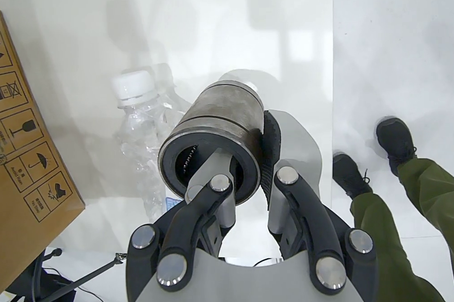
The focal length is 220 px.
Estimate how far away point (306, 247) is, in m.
0.07
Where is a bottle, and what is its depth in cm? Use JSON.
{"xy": [151, 114], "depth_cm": 18.2}
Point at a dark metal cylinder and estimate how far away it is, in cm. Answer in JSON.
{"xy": [225, 117], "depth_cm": 10.7}
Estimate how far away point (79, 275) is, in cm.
148.5
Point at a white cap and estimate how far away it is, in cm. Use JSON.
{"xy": [135, 87], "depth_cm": 16.4}
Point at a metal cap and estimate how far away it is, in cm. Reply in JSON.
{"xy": [361, 241], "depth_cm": 6.9}
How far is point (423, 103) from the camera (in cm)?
73.2
